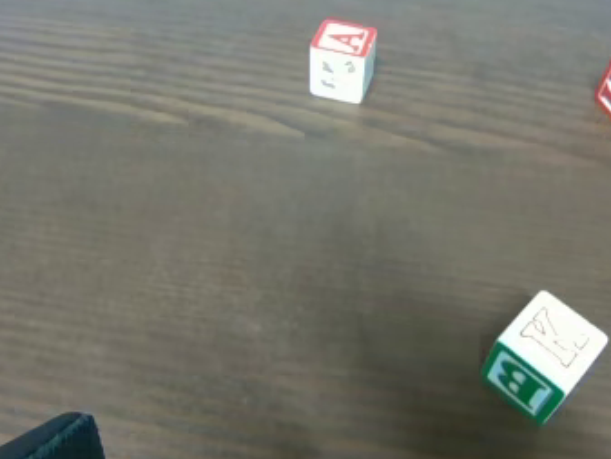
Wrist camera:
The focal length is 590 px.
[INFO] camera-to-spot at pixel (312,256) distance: 26.1 centimetres.
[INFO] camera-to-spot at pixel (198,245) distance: 26.5 centimetres.
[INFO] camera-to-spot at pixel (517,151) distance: 30.4 centimetres.
